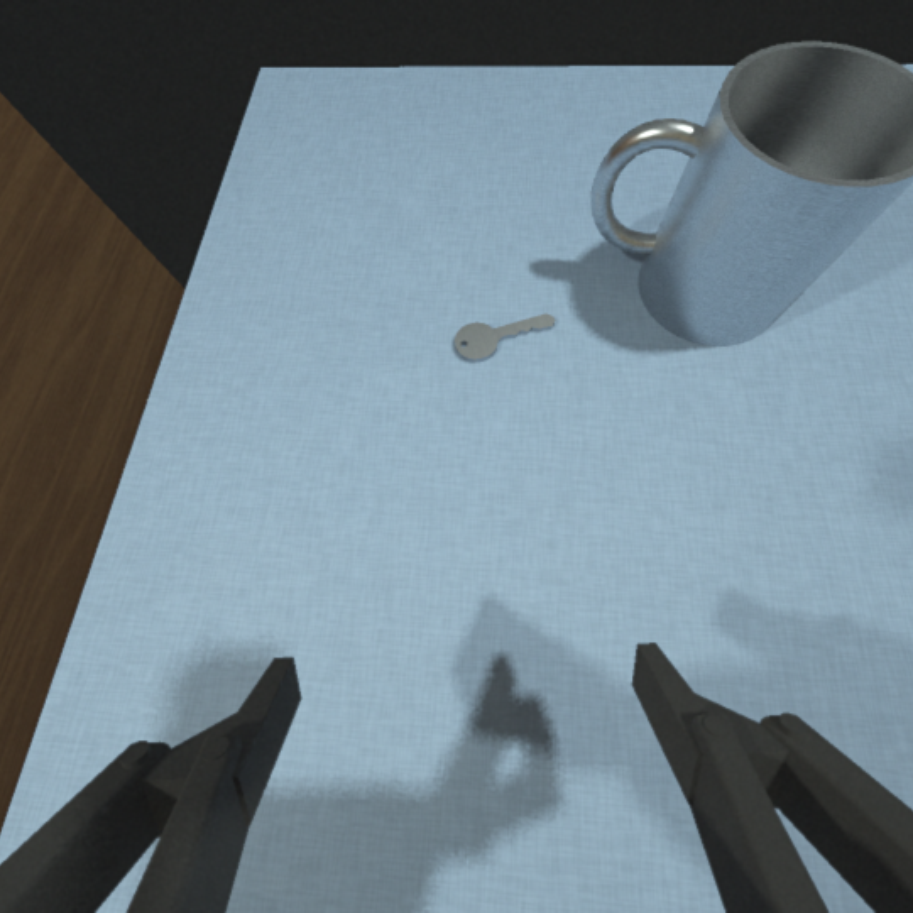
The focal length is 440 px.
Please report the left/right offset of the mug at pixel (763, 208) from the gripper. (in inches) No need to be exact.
4 inches to the right, more or less.
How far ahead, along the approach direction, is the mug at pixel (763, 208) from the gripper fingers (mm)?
86 millimeters along the approach axis.
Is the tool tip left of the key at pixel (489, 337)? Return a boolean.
true
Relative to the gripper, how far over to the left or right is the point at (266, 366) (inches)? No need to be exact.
4 inches to the left, roughly.
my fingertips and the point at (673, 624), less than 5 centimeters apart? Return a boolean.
false
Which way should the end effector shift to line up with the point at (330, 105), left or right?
Pretty sure it's left.
